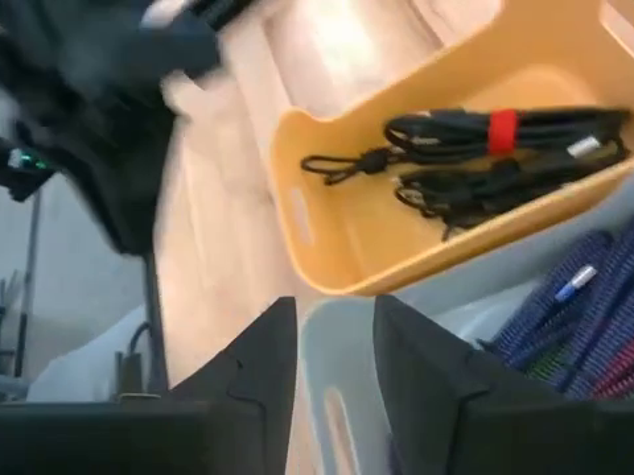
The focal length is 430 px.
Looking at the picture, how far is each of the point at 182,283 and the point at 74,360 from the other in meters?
0.496

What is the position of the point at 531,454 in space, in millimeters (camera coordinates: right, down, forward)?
(24, 24, 48)

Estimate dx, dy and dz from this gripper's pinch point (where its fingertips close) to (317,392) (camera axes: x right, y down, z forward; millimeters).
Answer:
(-5, 61, 110)

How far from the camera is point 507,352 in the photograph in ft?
0.726

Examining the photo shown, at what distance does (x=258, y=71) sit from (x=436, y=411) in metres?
0.446

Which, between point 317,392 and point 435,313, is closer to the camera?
point 317,392

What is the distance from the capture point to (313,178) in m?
0.317

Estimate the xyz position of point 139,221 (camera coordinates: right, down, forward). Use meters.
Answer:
(-0.093, -0.009, 0.218)

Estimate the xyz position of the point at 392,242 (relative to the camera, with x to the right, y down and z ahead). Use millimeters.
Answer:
(53, 3, 303)

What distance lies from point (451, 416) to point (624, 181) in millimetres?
170

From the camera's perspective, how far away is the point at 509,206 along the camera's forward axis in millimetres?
255

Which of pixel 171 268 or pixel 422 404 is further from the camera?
pixel 171 268

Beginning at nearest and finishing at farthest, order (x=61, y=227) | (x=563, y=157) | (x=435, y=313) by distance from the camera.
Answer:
(x=563, y=157), (x=435, y=313), (x=61, y=227)

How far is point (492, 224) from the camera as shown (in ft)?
0.646

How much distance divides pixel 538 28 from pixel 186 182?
0.341 meters

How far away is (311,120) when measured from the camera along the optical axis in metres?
0.301

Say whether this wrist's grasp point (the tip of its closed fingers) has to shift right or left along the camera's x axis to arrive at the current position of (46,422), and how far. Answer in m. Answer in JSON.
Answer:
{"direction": "left", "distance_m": 0.027}

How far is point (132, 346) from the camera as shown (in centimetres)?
38.1

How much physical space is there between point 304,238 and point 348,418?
10.8cm

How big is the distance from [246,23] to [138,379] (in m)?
0.408

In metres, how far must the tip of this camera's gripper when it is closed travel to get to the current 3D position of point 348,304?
0.124

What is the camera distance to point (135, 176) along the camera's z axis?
20.9cm

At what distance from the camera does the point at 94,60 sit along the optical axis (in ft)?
0.470

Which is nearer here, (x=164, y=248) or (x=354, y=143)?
(x=354, y=143)

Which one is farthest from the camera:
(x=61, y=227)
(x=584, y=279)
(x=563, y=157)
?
(x=61, y=227)

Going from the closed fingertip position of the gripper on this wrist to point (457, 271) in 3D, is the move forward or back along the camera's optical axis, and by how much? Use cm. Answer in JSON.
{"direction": "forward", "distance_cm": 11.5}

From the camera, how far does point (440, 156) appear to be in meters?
0.283
